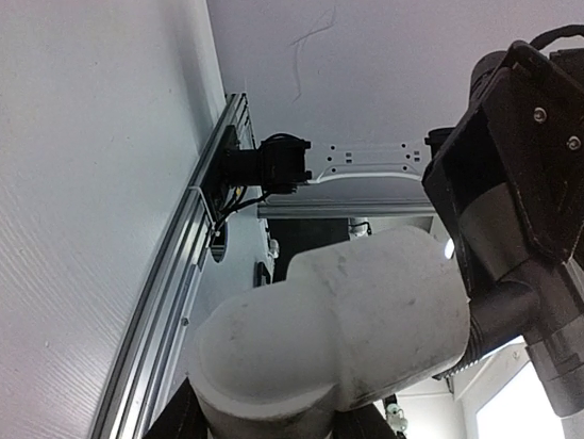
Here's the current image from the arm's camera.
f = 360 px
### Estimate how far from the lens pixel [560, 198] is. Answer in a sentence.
That's 0.112 m.

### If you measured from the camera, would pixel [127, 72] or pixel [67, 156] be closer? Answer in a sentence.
I'd say pixel [67, 156].

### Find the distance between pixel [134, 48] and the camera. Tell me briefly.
About 0.329 m.

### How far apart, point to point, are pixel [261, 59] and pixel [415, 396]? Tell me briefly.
Best guess: 4.822 m.

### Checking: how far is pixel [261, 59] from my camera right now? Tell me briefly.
0.641 m.

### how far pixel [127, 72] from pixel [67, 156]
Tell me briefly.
0.128 m or so.

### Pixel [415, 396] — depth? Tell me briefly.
Somewhere near 4.271 m.

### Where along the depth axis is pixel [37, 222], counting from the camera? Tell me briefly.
Close to 0.208 m.

